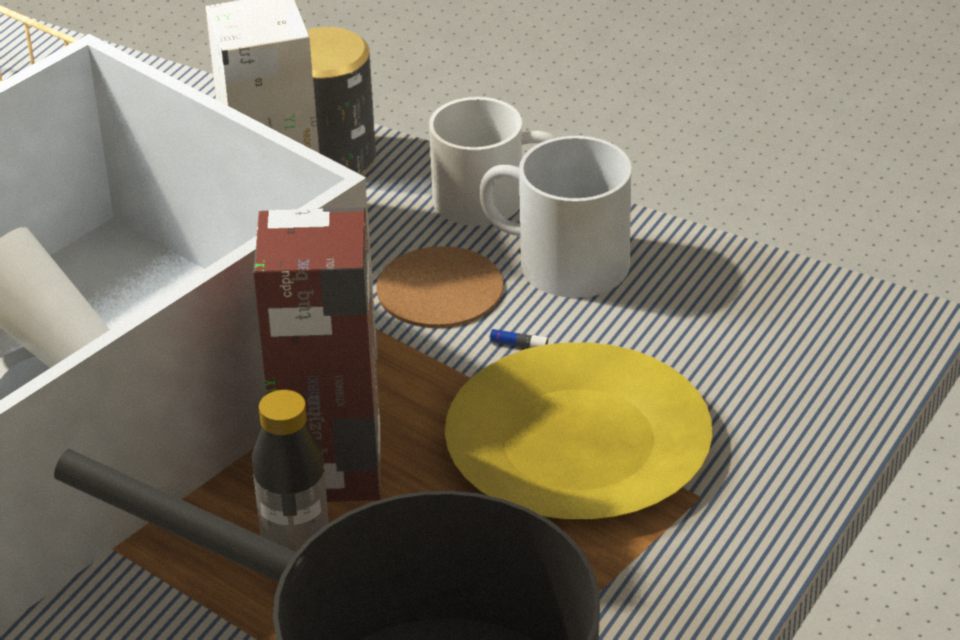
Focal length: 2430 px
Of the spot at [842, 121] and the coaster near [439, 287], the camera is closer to the coaster near [439, 287].
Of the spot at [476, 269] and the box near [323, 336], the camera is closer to the box near [323, 336].
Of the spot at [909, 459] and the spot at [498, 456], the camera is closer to the spot at [498, 456].
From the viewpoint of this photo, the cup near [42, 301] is 5.7 feet away.
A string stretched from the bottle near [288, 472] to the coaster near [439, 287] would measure 1.1 feet.
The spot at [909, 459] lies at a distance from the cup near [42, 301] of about 5.3 feet.
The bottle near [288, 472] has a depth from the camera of 5.2 feet.
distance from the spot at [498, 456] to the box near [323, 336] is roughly 0.6 feet
